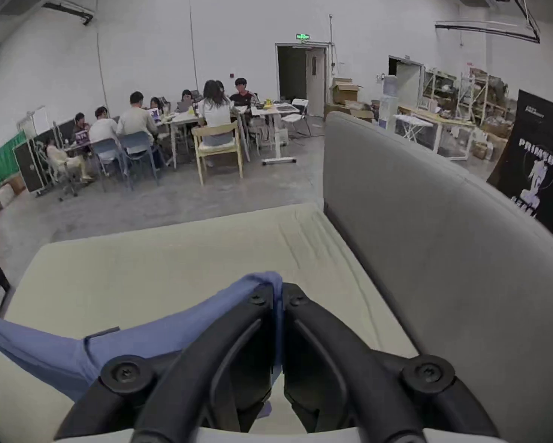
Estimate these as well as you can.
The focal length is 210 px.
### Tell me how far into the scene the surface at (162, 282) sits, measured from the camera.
Depth: 78 cm.

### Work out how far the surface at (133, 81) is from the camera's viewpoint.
364 cm.

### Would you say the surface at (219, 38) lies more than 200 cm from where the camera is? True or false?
True.

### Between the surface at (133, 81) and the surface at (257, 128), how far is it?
My estimate is 364 cm.

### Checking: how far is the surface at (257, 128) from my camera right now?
I'd estimate 340 cm.

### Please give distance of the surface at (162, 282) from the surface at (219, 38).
Roughly 540 cm.

